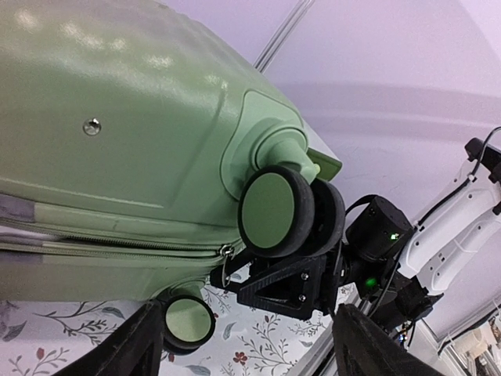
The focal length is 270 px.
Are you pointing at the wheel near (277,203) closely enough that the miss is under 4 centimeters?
Yes.
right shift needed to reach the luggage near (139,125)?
No.
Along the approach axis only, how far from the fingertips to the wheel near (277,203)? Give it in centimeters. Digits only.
6.8
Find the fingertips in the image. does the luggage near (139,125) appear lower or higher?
Higher.
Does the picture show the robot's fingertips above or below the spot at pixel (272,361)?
Above.
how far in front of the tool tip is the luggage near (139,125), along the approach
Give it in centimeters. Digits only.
6.8
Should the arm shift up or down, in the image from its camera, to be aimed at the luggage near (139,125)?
up
